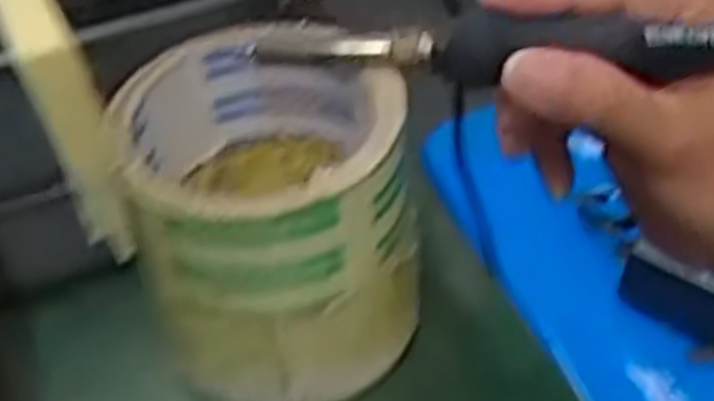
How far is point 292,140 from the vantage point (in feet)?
1.19

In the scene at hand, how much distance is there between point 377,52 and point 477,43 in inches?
1.18

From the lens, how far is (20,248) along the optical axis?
364 mm

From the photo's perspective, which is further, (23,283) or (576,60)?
(23,283)

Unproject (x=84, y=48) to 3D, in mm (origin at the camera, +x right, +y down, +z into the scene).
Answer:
(-85, -47, 328)

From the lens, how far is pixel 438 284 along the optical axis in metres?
0.36

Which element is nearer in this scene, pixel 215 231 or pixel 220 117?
pixel 215 231

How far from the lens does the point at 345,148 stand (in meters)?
0.36

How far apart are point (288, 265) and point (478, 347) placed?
3.59 inches

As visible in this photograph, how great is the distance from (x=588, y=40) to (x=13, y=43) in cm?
17.4

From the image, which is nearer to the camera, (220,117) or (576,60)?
(576,60)

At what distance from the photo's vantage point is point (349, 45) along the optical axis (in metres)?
0.32

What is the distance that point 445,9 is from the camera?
1.637 feet

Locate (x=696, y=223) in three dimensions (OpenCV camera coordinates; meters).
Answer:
(0.104, 0.007, 0.323)

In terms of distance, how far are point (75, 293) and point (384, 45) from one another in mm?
150

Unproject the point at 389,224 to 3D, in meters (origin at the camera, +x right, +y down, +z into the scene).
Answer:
(0.010, 0.007, 0.309)

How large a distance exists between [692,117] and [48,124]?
0.662 ft

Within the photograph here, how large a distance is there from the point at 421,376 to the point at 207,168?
0.327ft

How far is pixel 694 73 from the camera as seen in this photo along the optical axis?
0.31 metres

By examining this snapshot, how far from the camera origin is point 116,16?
0.33 meters

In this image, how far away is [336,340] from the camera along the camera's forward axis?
0.32 m

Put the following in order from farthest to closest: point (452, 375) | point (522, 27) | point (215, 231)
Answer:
1. point (452, 375)
2. point (522, 27)
3. point (215, 231)

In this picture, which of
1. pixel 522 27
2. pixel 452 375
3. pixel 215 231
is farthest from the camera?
pixel 452 375
